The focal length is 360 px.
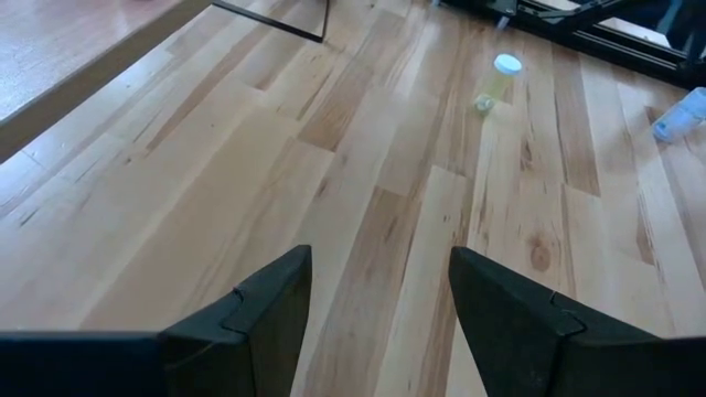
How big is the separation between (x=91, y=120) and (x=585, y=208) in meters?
0.45

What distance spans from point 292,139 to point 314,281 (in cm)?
13.6

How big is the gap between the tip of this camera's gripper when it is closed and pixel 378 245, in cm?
17.0

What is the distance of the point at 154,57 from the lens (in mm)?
348

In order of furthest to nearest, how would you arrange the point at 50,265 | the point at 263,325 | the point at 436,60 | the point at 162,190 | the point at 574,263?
the point at 436,60 → the point at 574,263 → the point at 162,190 → the point at 50,265 → the point at 263,325

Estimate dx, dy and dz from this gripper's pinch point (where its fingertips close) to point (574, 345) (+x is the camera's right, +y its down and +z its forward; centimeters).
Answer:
(2.5, 0.4, -5.3)

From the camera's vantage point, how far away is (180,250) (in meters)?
0.25

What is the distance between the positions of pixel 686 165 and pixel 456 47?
1.015 feet

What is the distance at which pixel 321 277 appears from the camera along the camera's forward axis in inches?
10.03

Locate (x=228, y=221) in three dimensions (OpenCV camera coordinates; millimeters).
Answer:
(-94, 14, 265)

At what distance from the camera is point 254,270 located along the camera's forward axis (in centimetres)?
24.8

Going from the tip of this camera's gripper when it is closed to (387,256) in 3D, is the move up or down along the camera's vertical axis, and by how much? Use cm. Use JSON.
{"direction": "down", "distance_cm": 2.3}

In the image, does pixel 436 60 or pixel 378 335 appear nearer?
pixel 378 335

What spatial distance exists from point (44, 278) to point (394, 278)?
0.23m

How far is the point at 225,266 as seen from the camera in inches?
9.68

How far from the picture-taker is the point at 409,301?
0.844ft

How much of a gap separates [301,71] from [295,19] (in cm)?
10.2

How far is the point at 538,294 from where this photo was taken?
0.243 feet

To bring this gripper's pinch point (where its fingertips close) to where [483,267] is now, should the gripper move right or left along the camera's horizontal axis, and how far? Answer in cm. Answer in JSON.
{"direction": "right", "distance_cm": 2.2}

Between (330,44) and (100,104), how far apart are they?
24.3 centimetres

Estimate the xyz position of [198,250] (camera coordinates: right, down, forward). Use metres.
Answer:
(-0.110, 0.034, 0.248)

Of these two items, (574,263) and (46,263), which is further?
(574,263)

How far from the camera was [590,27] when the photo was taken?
21.03 inches

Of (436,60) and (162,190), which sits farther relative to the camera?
(436,60)

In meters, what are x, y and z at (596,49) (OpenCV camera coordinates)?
(0.360, -0.228, 0.528)

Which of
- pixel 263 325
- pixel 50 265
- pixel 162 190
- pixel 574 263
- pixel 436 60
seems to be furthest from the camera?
pixel 436 60

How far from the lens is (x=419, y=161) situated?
338 millimetres
